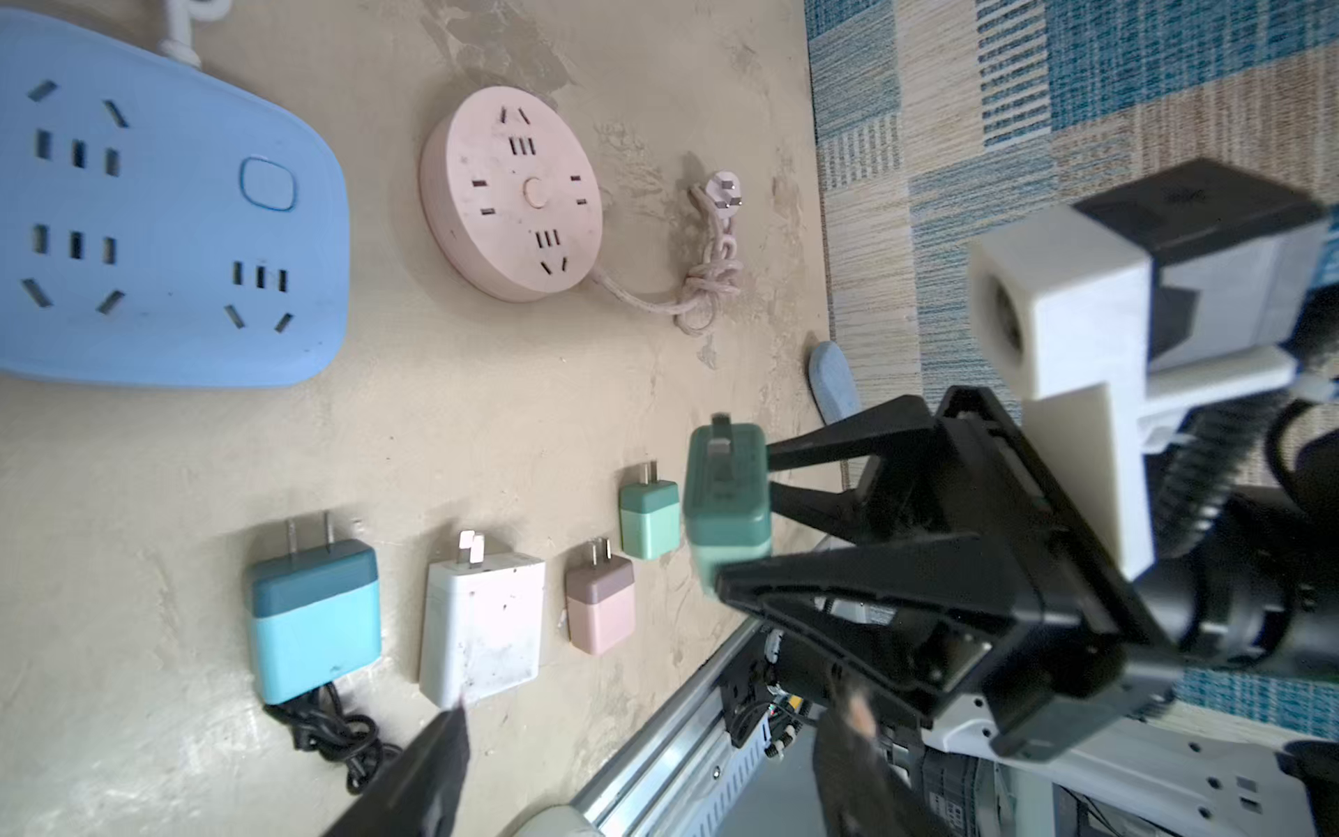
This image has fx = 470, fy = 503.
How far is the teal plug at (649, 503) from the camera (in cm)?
32.3
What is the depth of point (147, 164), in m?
0.136
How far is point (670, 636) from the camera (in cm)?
37.6
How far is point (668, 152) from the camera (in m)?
0.361
